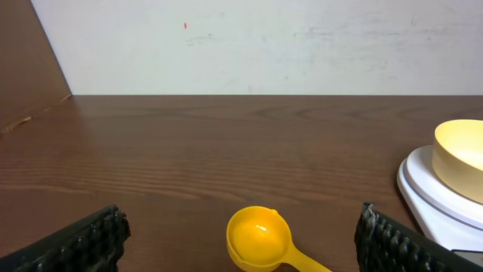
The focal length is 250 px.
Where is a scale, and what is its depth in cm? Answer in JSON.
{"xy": [448, 214], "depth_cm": 25.6}
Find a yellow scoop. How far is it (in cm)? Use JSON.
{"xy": [262, 248], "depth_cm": 24.7}
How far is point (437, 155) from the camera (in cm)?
27.8
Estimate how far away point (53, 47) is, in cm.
60.3
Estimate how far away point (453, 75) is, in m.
0.542
